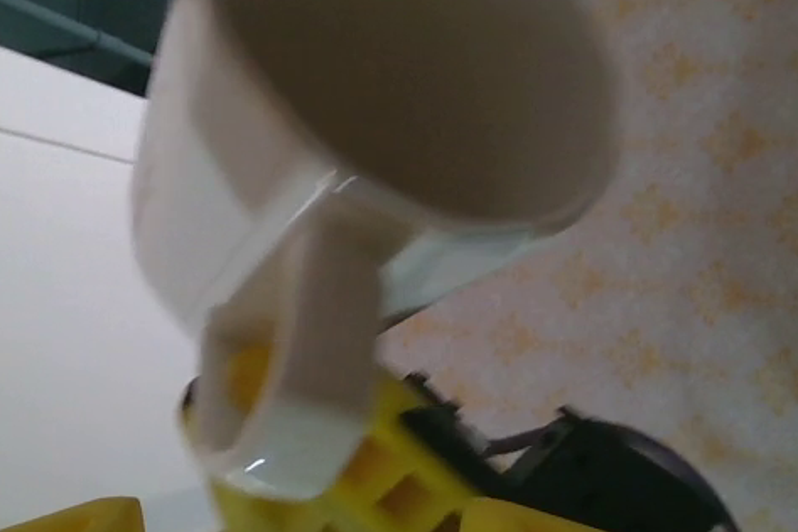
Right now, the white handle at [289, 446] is 2.5 centimetres from the gripper tips.
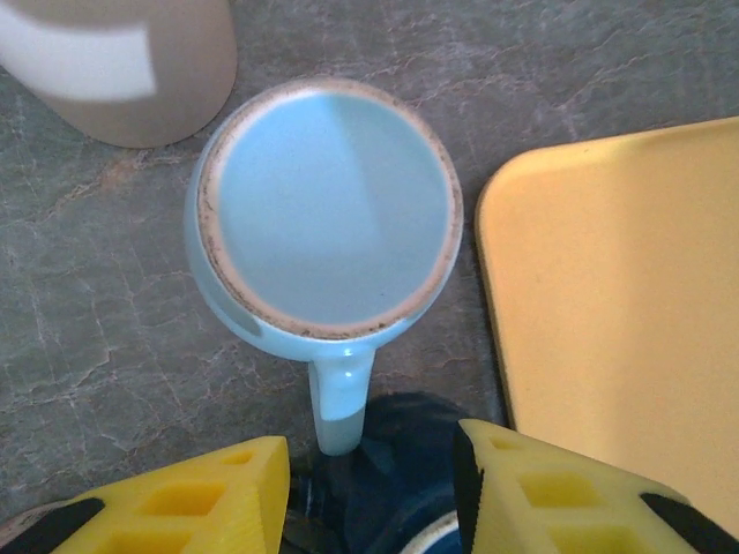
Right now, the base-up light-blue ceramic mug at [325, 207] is 5.1 centimetres from the gripper tips.
